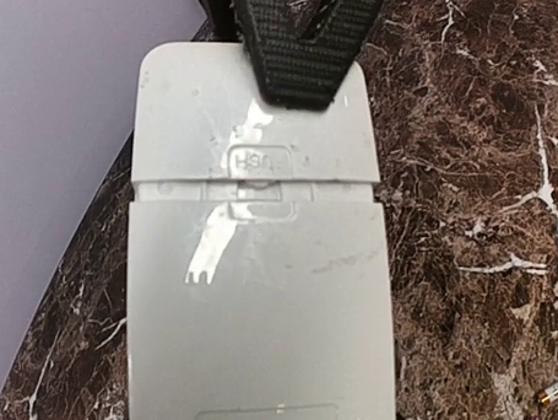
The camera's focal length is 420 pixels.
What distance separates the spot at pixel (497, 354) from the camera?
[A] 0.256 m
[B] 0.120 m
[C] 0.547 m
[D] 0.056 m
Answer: A
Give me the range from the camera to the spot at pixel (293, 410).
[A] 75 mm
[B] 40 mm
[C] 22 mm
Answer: A
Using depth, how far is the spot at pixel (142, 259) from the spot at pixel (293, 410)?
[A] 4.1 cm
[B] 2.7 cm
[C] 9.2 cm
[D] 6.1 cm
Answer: A
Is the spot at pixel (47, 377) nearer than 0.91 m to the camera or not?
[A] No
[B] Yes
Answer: B
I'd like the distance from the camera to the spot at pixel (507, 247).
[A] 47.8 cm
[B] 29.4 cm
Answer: B
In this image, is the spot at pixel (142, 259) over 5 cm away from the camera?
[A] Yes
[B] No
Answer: A
